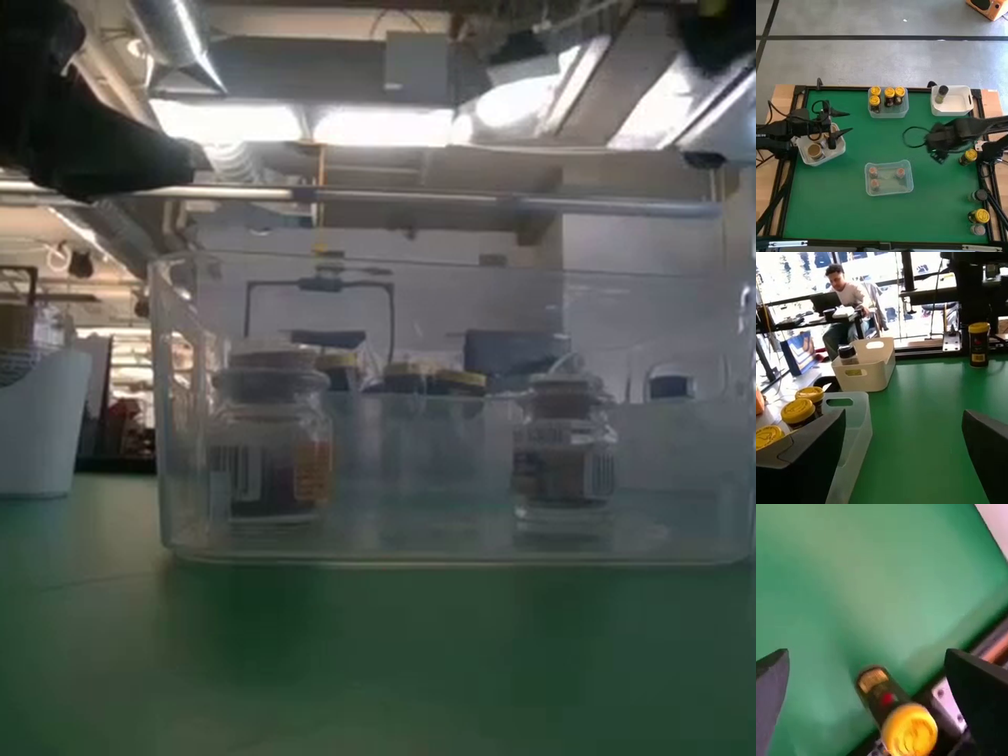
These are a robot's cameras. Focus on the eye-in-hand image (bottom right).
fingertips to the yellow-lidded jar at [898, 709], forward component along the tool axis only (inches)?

3.6

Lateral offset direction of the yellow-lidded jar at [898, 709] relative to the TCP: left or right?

right

